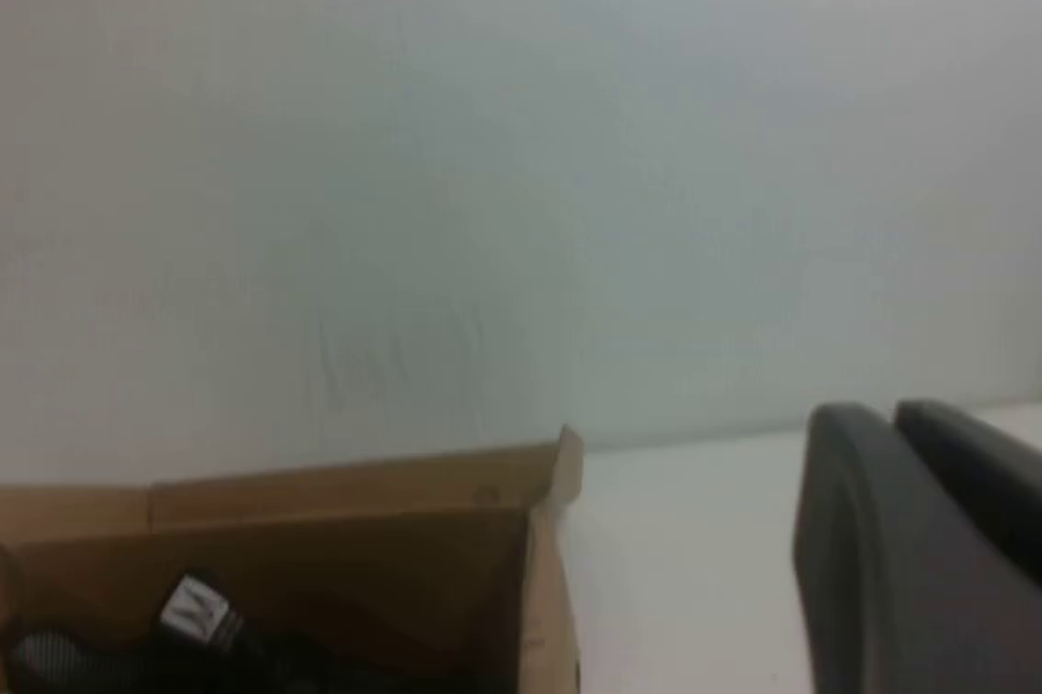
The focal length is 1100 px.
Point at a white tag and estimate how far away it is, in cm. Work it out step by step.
Position in the image: (196, 610)
Opposite edges: (172, 597), (219, 625)
Size in pixels = √((219 - 172)² + (625 - 597)²) = 55 px
True size ≈ 2.7 cm
Depth = focal length × true size / size in pixels = 1100 × 2.7 / 55 = 54.0 cm
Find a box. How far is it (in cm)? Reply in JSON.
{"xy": [420, 564], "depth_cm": 59.6}
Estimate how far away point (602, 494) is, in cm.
78.0
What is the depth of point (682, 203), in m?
0.761
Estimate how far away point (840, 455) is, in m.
0.106
